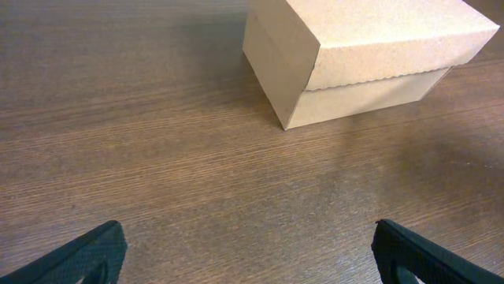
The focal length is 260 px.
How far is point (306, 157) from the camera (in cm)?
24.6
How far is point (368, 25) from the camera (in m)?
0.199
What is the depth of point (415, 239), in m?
0.075
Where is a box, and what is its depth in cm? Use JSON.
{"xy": [349, 57], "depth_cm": 19.3}
